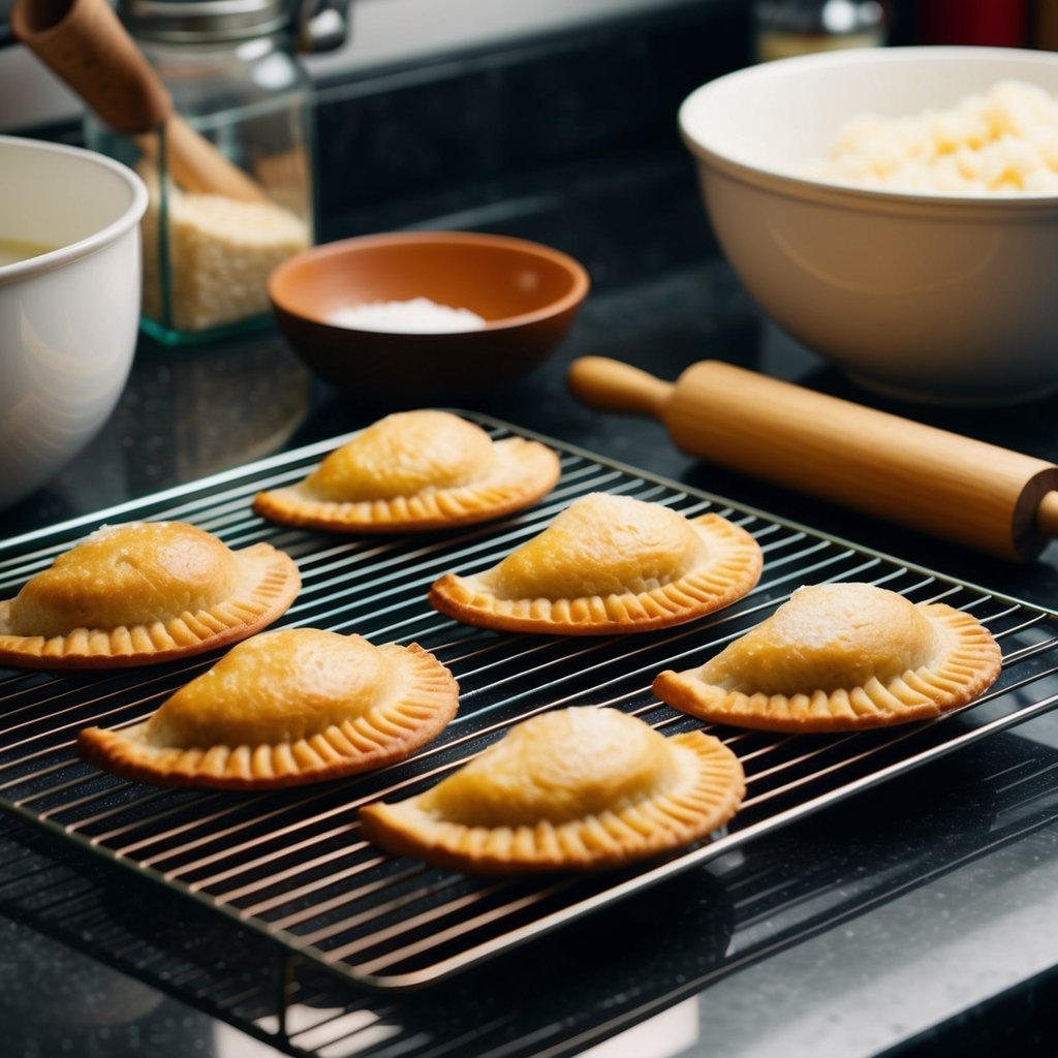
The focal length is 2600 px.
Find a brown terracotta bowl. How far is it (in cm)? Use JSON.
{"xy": [440, 276], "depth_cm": 118.9}
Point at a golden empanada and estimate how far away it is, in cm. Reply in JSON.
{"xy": [566, 798], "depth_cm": 78.8}
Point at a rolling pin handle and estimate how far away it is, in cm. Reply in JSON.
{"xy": [618, 386], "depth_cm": 110.3}
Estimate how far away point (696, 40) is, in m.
1.47
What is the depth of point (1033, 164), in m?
1.06
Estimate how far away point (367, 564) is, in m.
0.98
